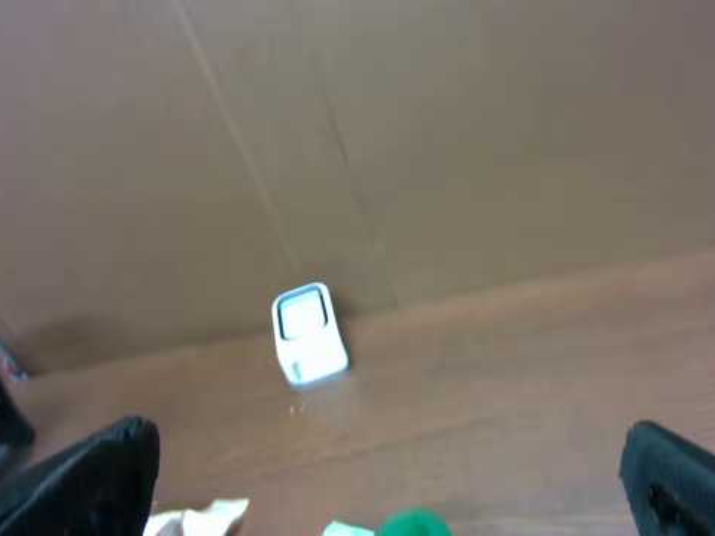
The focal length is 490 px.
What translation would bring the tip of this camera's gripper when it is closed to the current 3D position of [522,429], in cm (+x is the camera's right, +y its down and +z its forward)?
(17.0, 13.9, 41.2)

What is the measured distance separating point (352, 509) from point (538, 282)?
0.42m

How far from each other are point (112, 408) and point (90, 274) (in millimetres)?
235

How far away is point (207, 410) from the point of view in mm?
732

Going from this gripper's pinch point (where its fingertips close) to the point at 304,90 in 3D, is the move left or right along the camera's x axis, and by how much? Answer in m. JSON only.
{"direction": "left", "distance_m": 0.074}

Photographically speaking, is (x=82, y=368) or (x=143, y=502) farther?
(x=82, y=368)

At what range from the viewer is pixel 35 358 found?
1.02 meters

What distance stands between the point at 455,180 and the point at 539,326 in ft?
0.75

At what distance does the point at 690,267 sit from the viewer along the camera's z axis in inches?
24.68

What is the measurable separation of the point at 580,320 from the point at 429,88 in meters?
0.36

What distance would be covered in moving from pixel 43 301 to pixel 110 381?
0.20 metres

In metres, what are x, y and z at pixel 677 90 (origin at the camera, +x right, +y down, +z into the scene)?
(0.384, -0.214, 0.547)

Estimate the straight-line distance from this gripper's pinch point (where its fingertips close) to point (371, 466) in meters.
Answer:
0.48

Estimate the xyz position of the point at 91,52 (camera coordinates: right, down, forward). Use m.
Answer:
(-0.349, -0.285, 0.659)

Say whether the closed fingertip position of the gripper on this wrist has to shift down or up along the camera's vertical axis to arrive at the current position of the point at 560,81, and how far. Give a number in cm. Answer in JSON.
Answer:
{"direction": "up", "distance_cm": 26.2}

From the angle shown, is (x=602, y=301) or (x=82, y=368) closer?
(x=602, y=301)

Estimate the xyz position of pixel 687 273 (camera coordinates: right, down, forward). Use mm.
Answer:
(446, 7, 618)

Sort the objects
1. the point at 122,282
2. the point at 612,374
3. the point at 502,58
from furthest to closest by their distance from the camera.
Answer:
the point at 122,282, the point at 502,58, the point at 612,374

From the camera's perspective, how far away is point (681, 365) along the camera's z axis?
0.50 m

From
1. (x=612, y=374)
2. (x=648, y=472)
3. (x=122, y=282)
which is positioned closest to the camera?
(x=648, y=472)

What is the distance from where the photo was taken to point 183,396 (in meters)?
0.78

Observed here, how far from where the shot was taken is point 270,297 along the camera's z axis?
82.6 cm

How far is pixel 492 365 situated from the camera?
1.979ft

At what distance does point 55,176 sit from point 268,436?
1.715 ft

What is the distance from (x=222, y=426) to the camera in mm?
686

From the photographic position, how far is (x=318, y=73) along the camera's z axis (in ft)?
2.03

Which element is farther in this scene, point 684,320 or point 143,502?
point 684,320
